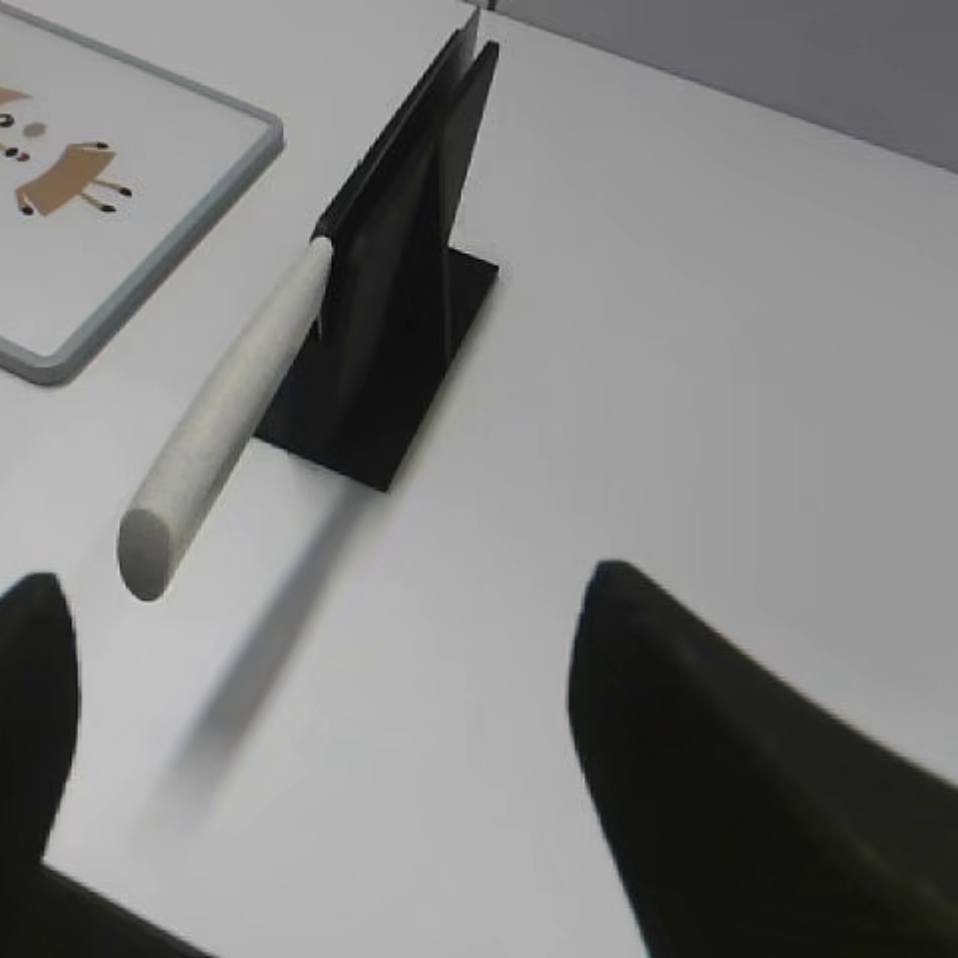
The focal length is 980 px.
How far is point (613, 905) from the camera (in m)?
0.34
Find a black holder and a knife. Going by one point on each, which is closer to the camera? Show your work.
Black holder: at (398, 300), depth ≈ 43.2 cm
Knife: at (224, 416), depth ≈ 28.8 cm
Depths: 28.8 < 43.2
Closer to the camera: knife
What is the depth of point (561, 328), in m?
0.49
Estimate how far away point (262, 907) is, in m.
0.32
